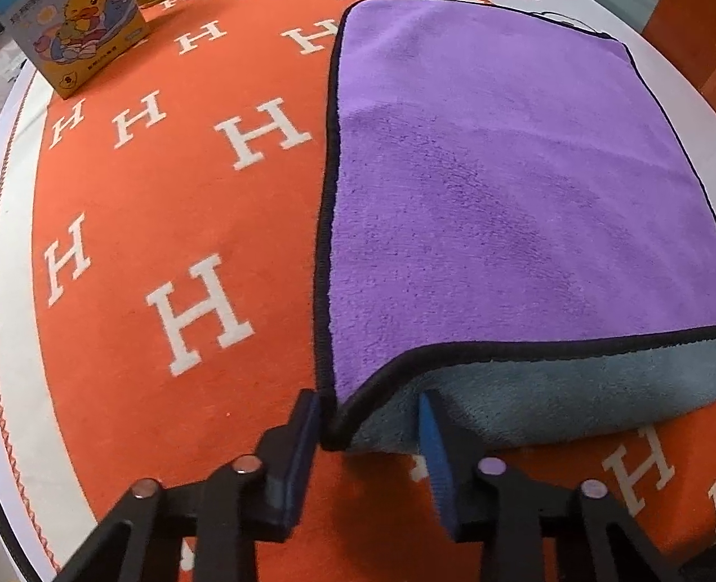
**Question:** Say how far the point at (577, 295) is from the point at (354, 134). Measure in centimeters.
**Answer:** 13.4 centimeters

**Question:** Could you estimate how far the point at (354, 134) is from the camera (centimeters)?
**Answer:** 16.5 centimeters

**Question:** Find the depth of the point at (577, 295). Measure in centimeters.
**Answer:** 13.7 centimeters

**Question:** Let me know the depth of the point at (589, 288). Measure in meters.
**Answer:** 0.138 meters

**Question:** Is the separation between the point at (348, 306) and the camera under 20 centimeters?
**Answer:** Yes

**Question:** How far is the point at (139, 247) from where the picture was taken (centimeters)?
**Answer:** 15.9 centimeters

